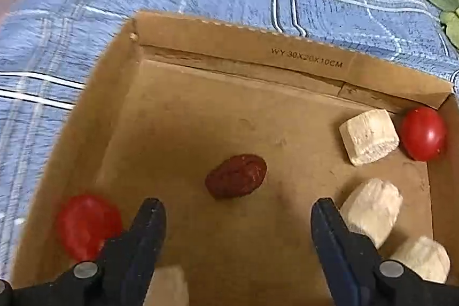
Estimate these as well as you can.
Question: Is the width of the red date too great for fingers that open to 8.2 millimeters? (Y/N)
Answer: Y

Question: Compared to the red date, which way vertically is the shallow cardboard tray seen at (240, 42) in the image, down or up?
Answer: up

